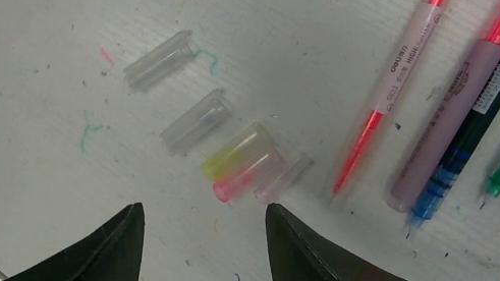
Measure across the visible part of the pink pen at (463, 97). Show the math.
Actual size ≈ 1.1 cm
Endpoints: (449, 89), (473, 103)
Apparent size = √((473 − 449)² + (103 − 89)²) = 28 px
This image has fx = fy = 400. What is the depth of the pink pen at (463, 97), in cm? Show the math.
Depth = focal length × actual size ÷ apparent size = 400 × 1.1 ÷ 28 = 15.7 cm
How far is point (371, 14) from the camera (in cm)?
17.5
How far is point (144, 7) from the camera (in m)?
0.213
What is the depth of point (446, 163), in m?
0.171
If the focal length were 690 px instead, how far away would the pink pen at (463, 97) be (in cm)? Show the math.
Depth = focal length × actual size ÷ apparent size = 690 × 1.1 ÷ 28 = 27.1 cm
